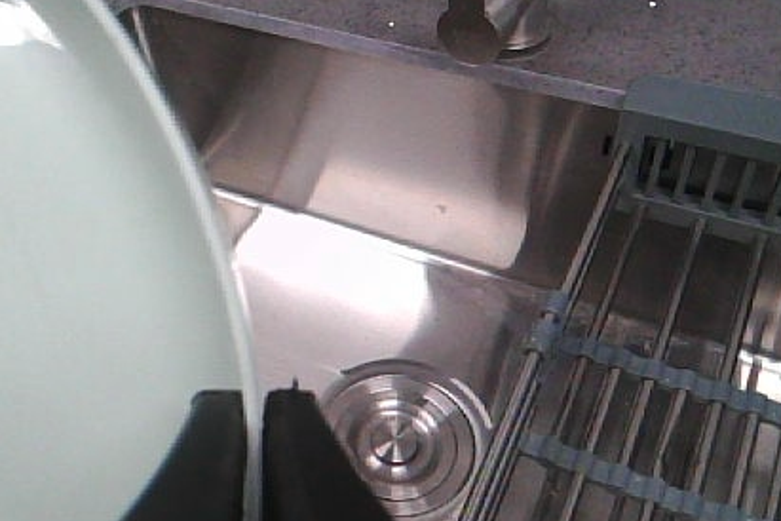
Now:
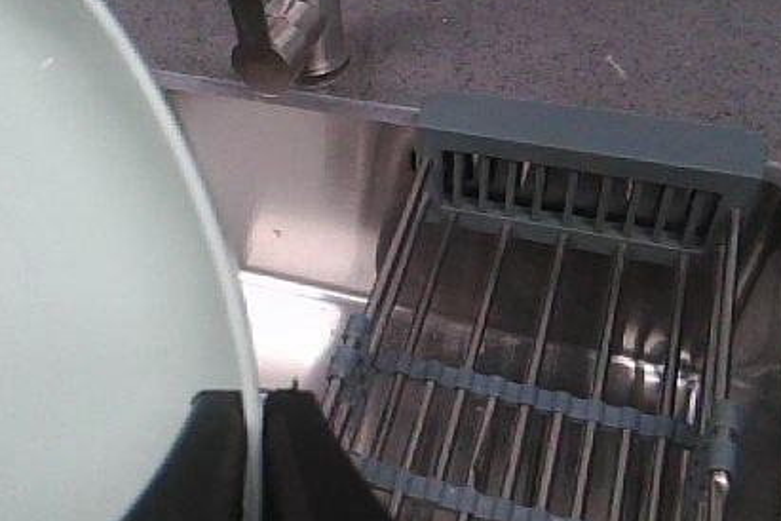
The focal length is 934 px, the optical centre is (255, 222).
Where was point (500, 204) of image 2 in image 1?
[697, 197]
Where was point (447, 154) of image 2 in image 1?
[649, 141]
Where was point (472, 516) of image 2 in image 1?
[658, 506]
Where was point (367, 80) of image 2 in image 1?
[568, 59]
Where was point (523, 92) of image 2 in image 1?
[738, 83]
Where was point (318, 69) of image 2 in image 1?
[517, 43]
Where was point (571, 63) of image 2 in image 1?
out of view
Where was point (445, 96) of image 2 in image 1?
[653, 80]
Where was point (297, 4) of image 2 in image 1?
out of view
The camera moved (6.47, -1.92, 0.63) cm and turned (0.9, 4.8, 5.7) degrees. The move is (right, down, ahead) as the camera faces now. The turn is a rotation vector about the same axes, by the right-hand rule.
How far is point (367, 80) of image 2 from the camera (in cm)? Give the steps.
Match in image 1: (568, 59)
Lens distortion: small
With the camera's turn undone = (568, 59) rotated by (-0.9, -4.8, -5.7) degrees = (466, 52)
Parallax in x = 466 - 367 = 99 px
Pixels from centre = 466 - 255 = 211 px
Depth = (focal length * move right - pixels from centre * move ahead) / parallax = (934 * 6.47 - 211 * 0.63) / 99 = (6042.98 - 132.93) / 99 = 5910.05 / 99 = 59.7 cm
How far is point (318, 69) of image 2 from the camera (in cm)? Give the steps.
Match in image 1: (517, 43)
Lens distortion: small
With the camera's turn undone = (517, 43) rotated by (-0.9, -4.8, -5.7) degrees = (416, 41)
Parallax in x = 416 - 318 = 98 px
Pixels from centre = 416 - 255 = 161 px
Depth = (focal length * move right - pixels from centre * move ahead) / parallax = (934 * 6.47 - 161 * 0.63) / 98 = (6042.98 - 101.43) / 98 = 5941.55 / 98 = 60.6 cm
